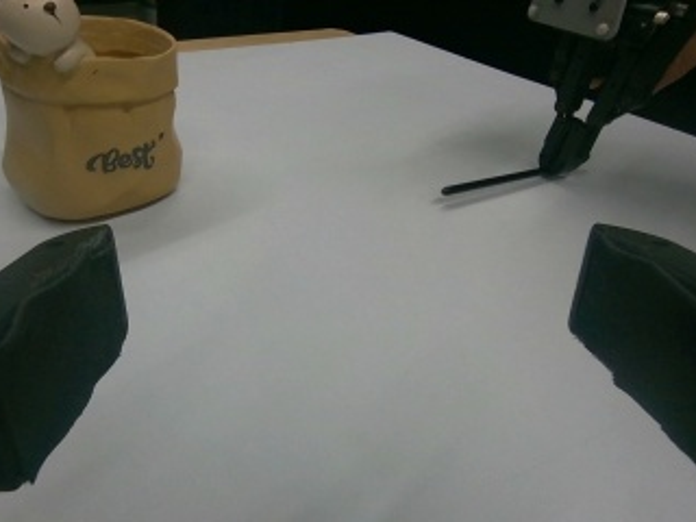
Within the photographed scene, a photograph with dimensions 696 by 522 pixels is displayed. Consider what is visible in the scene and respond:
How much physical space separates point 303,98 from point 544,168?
20.7 cm

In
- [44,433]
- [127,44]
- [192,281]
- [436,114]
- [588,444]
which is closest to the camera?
[44,433]

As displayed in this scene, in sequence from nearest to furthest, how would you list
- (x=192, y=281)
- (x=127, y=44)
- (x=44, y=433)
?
(x=44, y=433) < (x=192, y=281) < (x=127, y=44)

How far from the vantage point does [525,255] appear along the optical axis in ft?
0.91

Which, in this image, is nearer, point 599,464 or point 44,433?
point 44,433

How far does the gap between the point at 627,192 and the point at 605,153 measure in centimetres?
7.8

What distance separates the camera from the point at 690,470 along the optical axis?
0.587 ft

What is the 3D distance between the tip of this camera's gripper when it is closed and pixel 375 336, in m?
0.09

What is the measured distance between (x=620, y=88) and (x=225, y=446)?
32.4 centimetres

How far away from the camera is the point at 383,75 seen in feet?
1.68

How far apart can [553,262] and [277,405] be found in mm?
187

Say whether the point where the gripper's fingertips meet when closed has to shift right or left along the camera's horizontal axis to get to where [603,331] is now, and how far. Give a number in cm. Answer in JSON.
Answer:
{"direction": "right", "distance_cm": 4.2}

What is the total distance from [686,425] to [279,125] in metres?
0.33

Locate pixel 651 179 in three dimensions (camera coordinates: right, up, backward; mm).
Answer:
(250, 68, -407)

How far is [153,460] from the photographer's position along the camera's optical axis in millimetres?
139

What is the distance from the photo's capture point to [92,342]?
0.239 ft

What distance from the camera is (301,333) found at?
0.634 ft

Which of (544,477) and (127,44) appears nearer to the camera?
(544,477)

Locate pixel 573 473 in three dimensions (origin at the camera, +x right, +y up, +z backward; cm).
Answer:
(7.7, -7.3, -16.7)

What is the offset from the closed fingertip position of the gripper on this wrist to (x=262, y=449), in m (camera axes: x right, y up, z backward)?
(-0.030, -0.058, -0.038)

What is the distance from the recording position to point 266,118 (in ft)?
1.20

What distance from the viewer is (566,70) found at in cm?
34.4

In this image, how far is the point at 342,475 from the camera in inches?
5.85

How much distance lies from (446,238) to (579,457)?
134 mm

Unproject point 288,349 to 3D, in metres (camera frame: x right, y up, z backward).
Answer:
(-0.024, -0.035, -0.185)

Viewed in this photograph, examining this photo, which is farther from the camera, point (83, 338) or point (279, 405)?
point (279, 405)

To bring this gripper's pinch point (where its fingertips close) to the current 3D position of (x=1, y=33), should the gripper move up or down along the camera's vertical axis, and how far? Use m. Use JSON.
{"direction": "up", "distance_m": 0.087}
